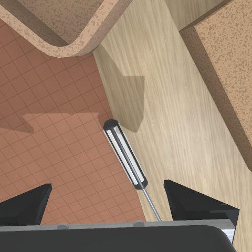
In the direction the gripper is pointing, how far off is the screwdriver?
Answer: approx. 3.1 centimetres
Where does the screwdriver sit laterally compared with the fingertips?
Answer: right: 1.5 centimetres
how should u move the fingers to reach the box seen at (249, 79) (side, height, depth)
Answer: right: 8.9 centimetres; up: 7.2 centimetres; forward: 0.7 centimetres
